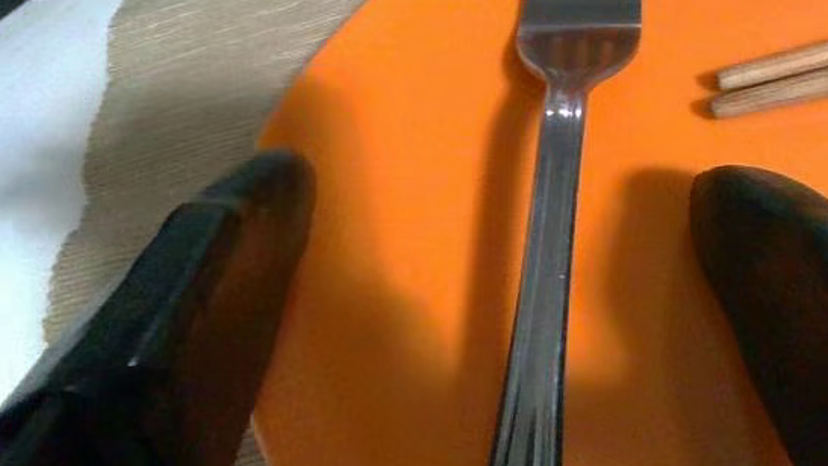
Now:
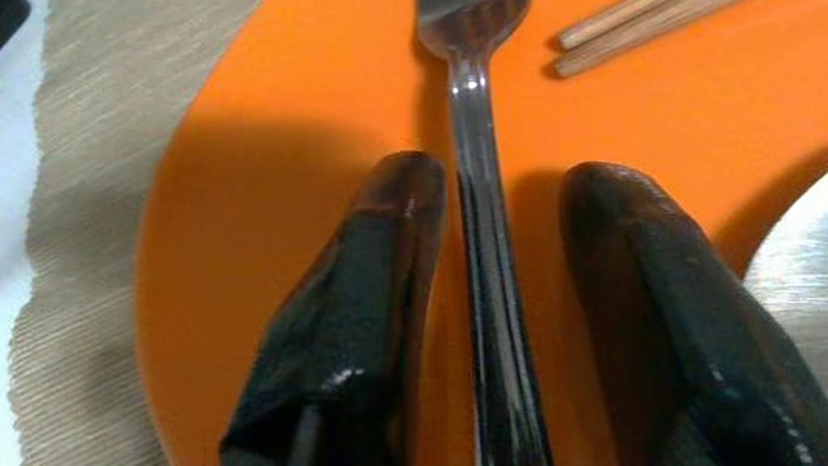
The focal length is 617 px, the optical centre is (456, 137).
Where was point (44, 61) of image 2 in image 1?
out of view
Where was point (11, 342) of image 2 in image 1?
[54, 266]
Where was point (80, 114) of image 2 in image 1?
[158, 47]
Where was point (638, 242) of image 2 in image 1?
on the gripper
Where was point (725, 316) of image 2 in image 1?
on the gripper
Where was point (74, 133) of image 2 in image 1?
[149, 66]
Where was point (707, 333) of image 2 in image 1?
on the gripper
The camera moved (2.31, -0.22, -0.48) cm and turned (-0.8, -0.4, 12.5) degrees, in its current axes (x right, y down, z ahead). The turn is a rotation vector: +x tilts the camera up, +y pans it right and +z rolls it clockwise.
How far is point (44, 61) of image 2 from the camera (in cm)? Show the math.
Same point in image 1: out of view, so can't triangulate
Depth by eye ≈ 20.2 cm
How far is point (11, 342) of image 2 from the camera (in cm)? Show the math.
Same point in image 1: (54, 266)
Lens distortion: small
Corrected for the turn = (54, 266) rotated by (0.8, 0.4, -12.5) degrees = (98, 339)
Disparity in x = 98 − 11 = 87 px
Pixels from centre = 98 − 456 = -358 px
Depth = (focal length × move right − pixels from centre × move ahead) ÷ disparity = (617 × 2.31 − (-358) × (-0.48)) ÷ 87 = (1425.27 − 171.84) ÷ 87 = 1253.43 ÷ 87 = 14.4 cm
